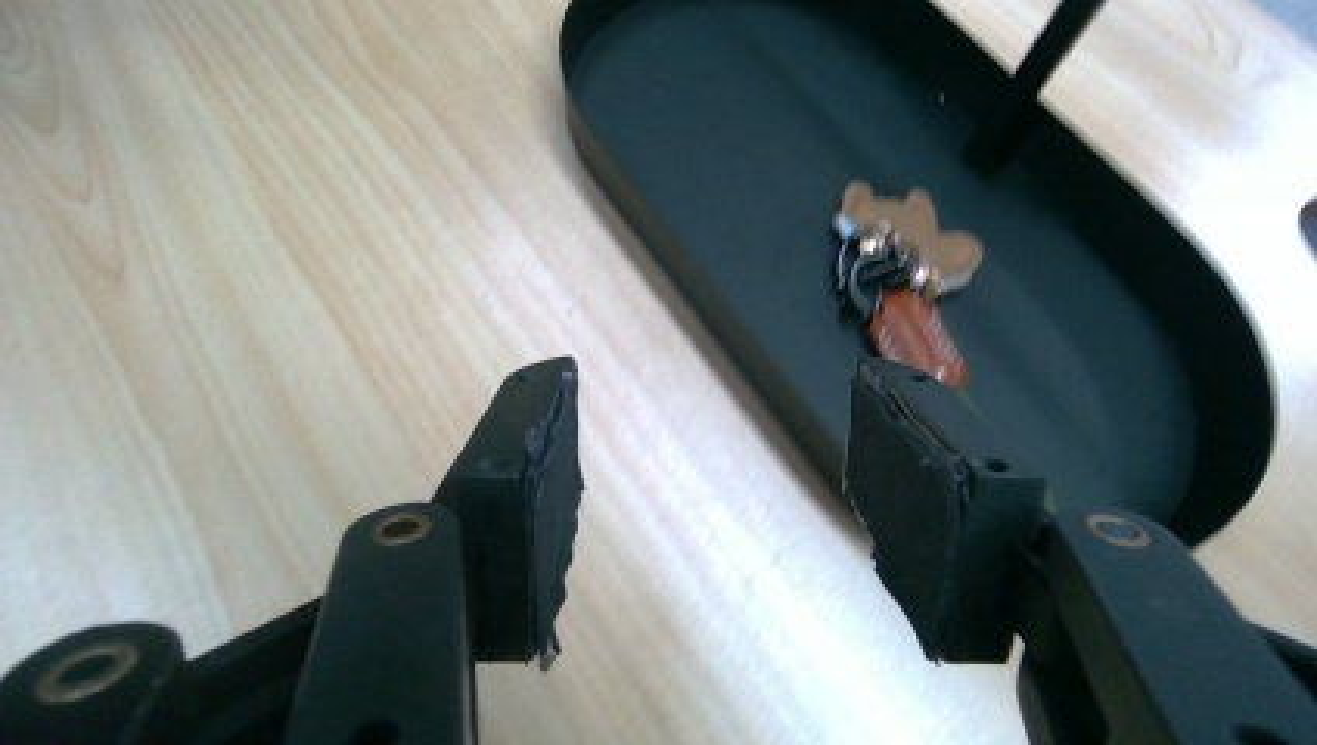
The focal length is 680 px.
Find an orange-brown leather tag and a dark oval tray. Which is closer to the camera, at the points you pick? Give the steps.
Orange-brown leather tag: pixel (911, 339), depth ≈ 23.8 cm
Dark oval tray: pixel (747, 100), depth ≈ 28.6 cm
Compare the depths: 23.8 < 28.6
Answer: orange-brown leather tag
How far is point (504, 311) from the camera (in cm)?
24.3
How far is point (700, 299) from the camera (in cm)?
23.6
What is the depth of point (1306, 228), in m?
0.280
